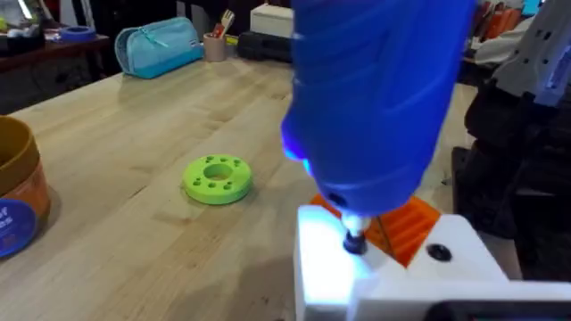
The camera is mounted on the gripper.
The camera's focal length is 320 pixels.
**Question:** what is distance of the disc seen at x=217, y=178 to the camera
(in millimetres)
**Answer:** 447 mm.

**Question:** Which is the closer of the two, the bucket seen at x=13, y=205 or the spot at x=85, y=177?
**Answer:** The bucket seen at x=13, y=205.

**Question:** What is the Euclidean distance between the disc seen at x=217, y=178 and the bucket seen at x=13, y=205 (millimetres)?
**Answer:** 217 mm.

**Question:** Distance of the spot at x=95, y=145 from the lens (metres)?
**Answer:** 0.496 m.

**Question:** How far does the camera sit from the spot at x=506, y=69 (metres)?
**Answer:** 0.371 m.

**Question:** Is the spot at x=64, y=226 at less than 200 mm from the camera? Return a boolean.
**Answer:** False

